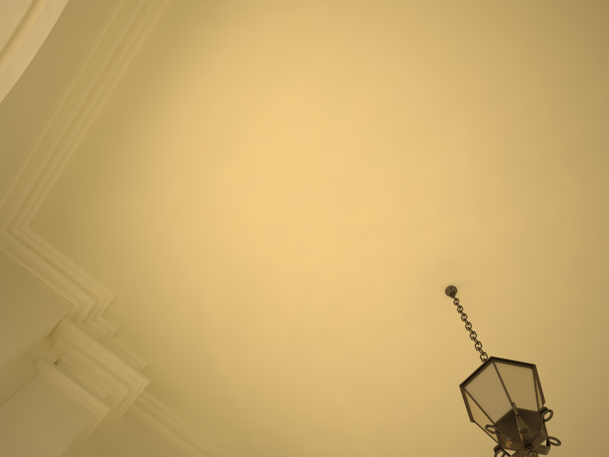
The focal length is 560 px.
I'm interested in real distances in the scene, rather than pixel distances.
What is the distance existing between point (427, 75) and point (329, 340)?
7.97 feet

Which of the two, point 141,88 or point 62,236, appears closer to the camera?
point 141,88

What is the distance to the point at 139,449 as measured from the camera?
4988 millimetres

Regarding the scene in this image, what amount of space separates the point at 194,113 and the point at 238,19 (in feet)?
2.65

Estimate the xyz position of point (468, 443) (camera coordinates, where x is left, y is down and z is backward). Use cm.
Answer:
(-164, 213, -535)

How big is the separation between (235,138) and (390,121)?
1.30 m

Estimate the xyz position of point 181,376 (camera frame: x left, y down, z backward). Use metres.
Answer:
(1.23, 1.47, -5.46)

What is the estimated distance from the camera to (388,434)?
5.41 meters

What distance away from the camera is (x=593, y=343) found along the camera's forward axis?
16.5 ft

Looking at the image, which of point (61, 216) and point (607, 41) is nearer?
point (607, 41)

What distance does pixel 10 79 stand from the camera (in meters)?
3.92

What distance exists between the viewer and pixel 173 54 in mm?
4830

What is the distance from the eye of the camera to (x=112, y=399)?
4.89 meters

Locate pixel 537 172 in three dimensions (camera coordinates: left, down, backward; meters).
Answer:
(-1.92, -0.45, -4.77)

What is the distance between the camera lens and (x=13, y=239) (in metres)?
5.10

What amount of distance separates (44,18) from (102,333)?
2759 millimetres

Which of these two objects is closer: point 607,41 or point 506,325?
point 607,41

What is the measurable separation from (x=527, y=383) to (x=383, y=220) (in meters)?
2.23

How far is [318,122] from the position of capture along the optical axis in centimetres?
484

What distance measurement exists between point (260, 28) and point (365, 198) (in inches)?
62.6

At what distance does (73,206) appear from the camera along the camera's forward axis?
5.18 metres
